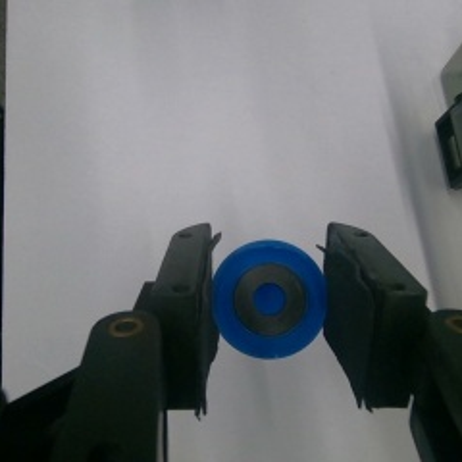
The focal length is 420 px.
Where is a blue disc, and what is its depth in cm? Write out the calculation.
Pixel: (268, 278)
Endpoints: (269, 241), (269, 357)
Apparent size = 357 - 241 = 116 px
True size: about 2.4 cm
Depth = focal length * true size / apparent size = 420 * 2.4 / 116 = 8.7 cm
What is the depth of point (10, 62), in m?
0.171
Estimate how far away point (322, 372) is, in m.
0.144
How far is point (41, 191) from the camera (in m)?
0.159
